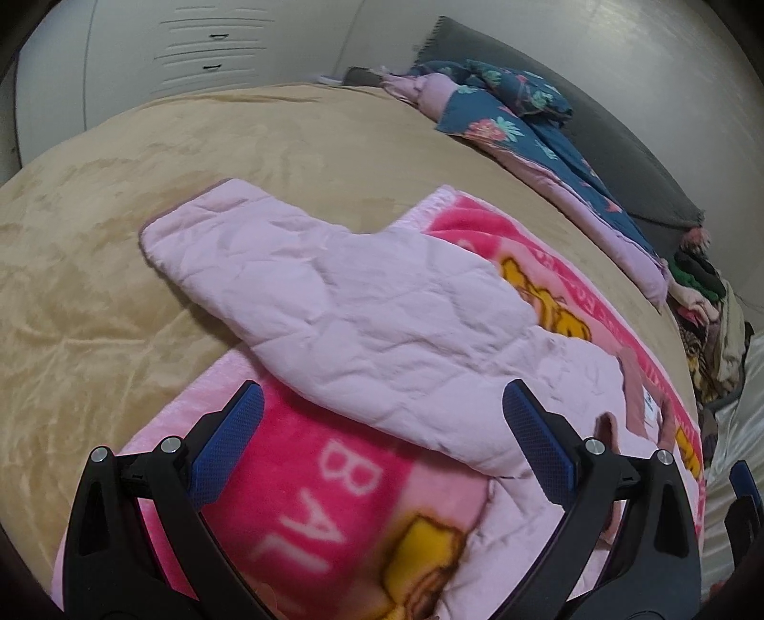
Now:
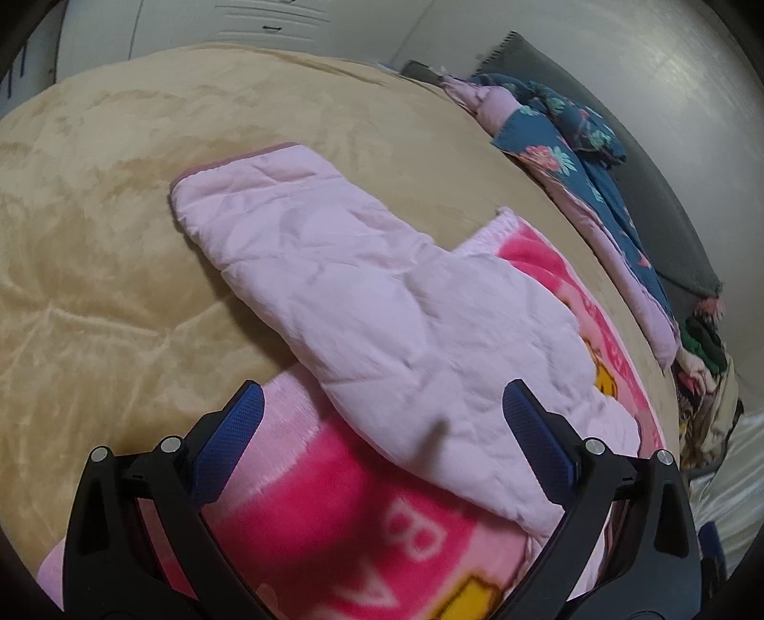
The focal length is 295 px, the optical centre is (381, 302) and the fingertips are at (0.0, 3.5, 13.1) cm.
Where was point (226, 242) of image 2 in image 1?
[181, 265]
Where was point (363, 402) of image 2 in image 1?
[277, 354]
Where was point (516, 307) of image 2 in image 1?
[413, 263]
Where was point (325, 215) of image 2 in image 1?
[248, 229]
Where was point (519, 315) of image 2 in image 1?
[416, 269]
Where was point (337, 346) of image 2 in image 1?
[254, 317]
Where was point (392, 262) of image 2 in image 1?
[304, 252]
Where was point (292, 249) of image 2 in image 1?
[224, 258]
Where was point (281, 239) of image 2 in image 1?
[217, 253]
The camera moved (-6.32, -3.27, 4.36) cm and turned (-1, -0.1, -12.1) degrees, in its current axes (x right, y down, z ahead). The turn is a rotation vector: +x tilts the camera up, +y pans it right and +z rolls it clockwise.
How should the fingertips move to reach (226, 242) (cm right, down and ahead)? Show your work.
In image 1: (181, 265)
Lens distortion: too large to triangulate
Depth by eye ~ 16.4 cm
Right of the camera ~ -9.8 cm
Down from the camera ~ -3.8 cm
Offset = (right, down, depth) - fingertips = (-9.8, -3.8, 16.4) - (0.0, 3.5, 13.1) = (-9.8, -7.3, 3.3) cm
Between the fingers? no
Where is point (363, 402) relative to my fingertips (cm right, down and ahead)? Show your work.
In image 1: (277, 354)
Lens distortion: too large to triangulate
Depth by eye ~ 13.6 cm
Right of the camera ~ -0.9 cm
Down from the camera ~ 4.8 cm
Offset = (right, down, depth) - fingertips = (-0.9, 4.8, 13.6) - (0.0, 3.5, 13.1) = (-0.9, 1.3, 0.5) cm
Between the fingers? maybe
